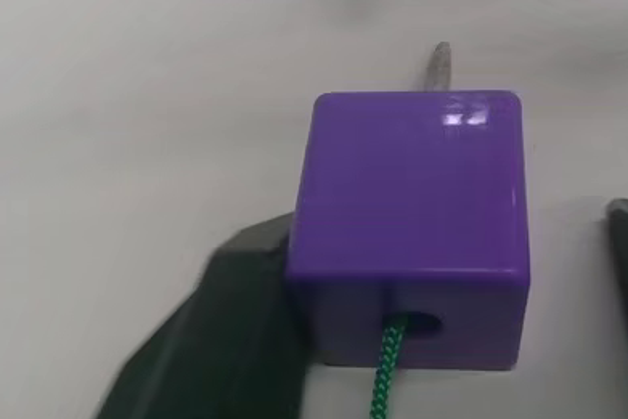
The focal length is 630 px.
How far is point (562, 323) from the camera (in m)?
0.092
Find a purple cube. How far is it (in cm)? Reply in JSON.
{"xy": [413, 220], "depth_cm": 7.6}
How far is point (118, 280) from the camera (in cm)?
10.0
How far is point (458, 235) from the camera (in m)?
0.074
